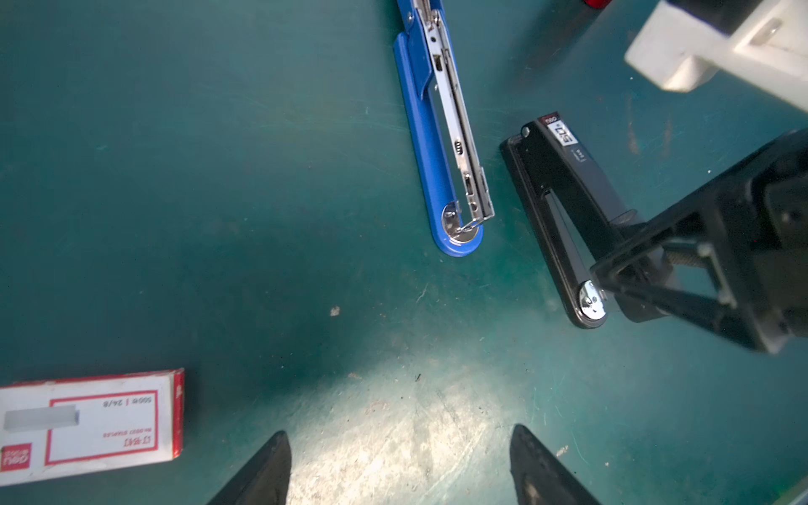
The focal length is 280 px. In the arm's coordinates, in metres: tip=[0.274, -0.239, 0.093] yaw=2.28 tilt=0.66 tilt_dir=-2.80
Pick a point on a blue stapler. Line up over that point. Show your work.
Blue stapler: pixel (424, 58)
Where the gripper would land: (359, 380)
Error right in the picture ≈ 0.033 m
Error up in the picture ≈ 0.185 m
Picture right, in the arm's axes = (cos(yaw), sin(yaw)) = (cos(2.28), sin(2.28)) = (-0.651, 0.759)
Picture up, in the arm's axes = (-sin(yaw), cos(yaw)) = (-0.759, -0.651)
Move = error right × picture right + error up × picture up = 0.033 × (-0.651, 0.759) + 0.185 × (-0.759, -0.651) = (-0.162, -0.095) m
Target = tip + move = (0.274, -0.239) + (-0.162, -0.095) = (0.112, -0.334) m
Length of the move = √((-0.162)² + (-0.095)²) = 0.188 m
Lined up already (within 0.02 m)? 0.188 ≥ 0.02, so no
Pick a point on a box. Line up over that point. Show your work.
Box: pixel (88, 425)
Where the gripper would land: (359, 380)
Error right in the picture ≈ -0.125 m
Error up in the picture ≈ -0.009 m
Picture right, in the arm's axes = (cos(yaw), sin(yaw)) = (cos(2.28), sin(2.28)) = (-0.651, 0.759)
Picture up, in the arm's axes = (-sin(yaw), cos(yaw)) = (-0.759, -0.651)
Move = error right × picture right + error up × picture up = -0.125 × (-0.651, 0.759) + (-0.009) × (-0.759, -0.651) = (0.088, -0.089) m
Target = tip + move = (0.274, -0.239) + (0.088, -0.089) = (0.362, -0.328) m
Length of the move = √(0.088² + (-0.089)²) = 0.125 m
Lined up already (within 0.02 m)? 0.125 ≥ 0.02, so no
